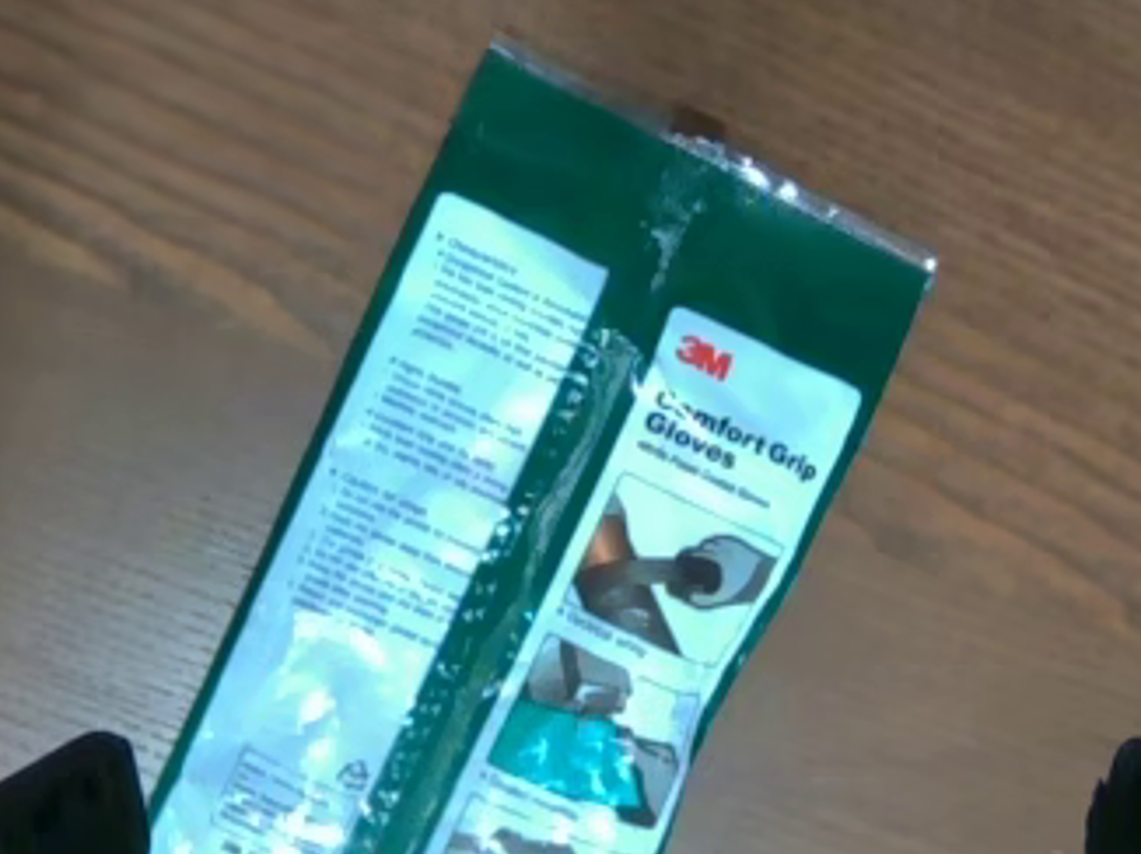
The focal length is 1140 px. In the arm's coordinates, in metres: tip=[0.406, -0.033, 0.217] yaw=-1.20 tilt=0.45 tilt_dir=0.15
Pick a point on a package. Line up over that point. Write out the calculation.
Package: pixel (621, 362)
Spot straight below the gripper: (527, 510)
Error right in the image ~ 0.025 m
Error up in the image ~ 0.040 m
Image right, in the arm's axes = (cos(yaw), sin(yaw)) = (cos(-1.20), sin(-1.20)) = (0.362, -0.932)
Image up, in the arm's axes = (-sin(yaw), cos(yaw)) = (0.932, 0.362)
Move = error right * image right + error up * image up = 0.025 * (0.362, -0.932) + 0.040 * (0.932, 0.362) = (0.046, -0.009) m
Goal = tip + move = (0.406, -0.033) + (0.046, -0.009) = (0.452, -0.042) m
Length of the move = sqrt(0.046**2 + (-0.009)**2) = 0.047 m
Already lined up (within 0.02 m)? 0.047 >= 0.02, so no
